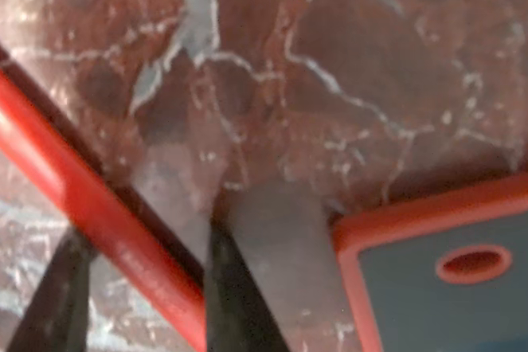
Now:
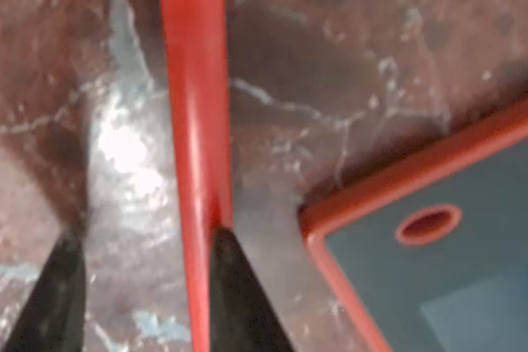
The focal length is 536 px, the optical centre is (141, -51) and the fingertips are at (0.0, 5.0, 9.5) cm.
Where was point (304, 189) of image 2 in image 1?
[346, 196]
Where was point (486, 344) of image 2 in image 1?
out of view
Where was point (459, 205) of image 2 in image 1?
[511, 251]
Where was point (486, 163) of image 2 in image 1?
out of view
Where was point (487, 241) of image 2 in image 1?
out of view
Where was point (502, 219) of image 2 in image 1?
out of view
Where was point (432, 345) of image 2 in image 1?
out of view
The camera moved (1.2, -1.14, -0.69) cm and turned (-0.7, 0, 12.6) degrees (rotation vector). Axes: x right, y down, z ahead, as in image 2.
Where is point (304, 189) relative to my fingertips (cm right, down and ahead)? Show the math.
Same point in image 1: (346, 196)
Lens distortion: small
Without the rotation = (346, 196) rotated by (0.7, 0, -12.6) degrees = (393, 138)
Disparity in x = 393 − 304 = 89 px
Pixels from centre = 393 − 141 = 252 px
Depth = (focal length × move right − pixels from centre × move ahead) ÷ disparity = (536 × 1.2 − 252 × (-0.69)) ÷ 89 = (643.2 − (-173.88)) ÷ 89 = 817.08 ÷ 89 = 9.2 cm
Right of the camera ≈ 2.8 cm
Down from the camera ≈ 3.9 cm
From the fingertips = (right, down, depth) − fingertips = (2.8, 3.9, 9.2) − (0.0, 5.0, 9.5) = (2.8, -1.1, -0.3) cm
Between the fingers? maybe
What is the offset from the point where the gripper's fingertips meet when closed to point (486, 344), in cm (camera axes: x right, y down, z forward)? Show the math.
Same point in image 1: out of view, so can't triangulate
Depth ≈ 10.7 cm
Right of the camera ≈ 6.9 cm
Down from the camera ≈ 7.4 cm
From the fingertips = (right, down, depth) − fingertips = (6.9, 7.4, 10.7) − (0.0, 5.0, 9.5) = (6.9, 2.4, 1.2) cm
Between the fingers? no
